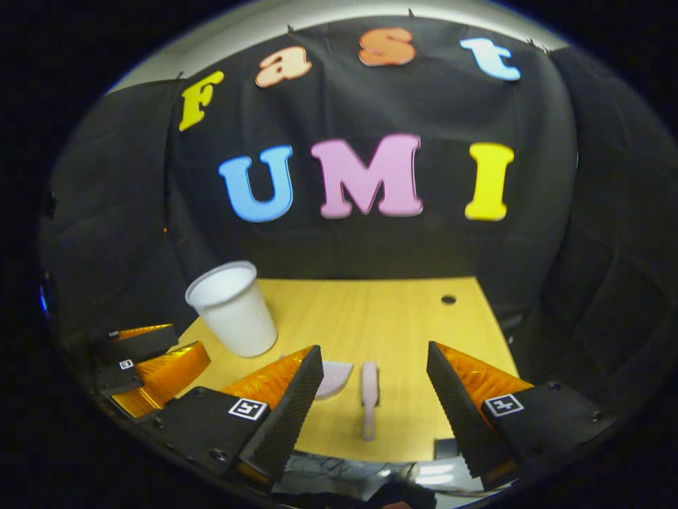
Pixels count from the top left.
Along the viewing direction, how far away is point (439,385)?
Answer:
It's roughly 101 mm from the lens.
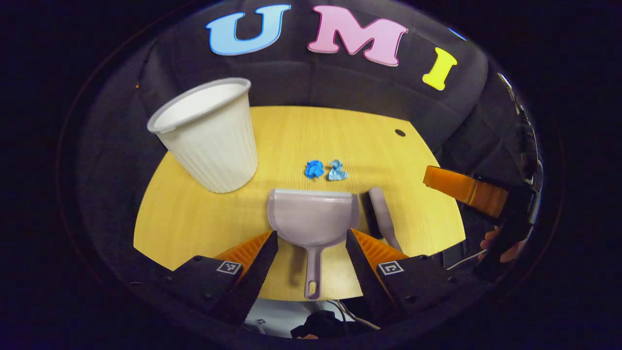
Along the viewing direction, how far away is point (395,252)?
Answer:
It's roughly 87 mm from the lens.
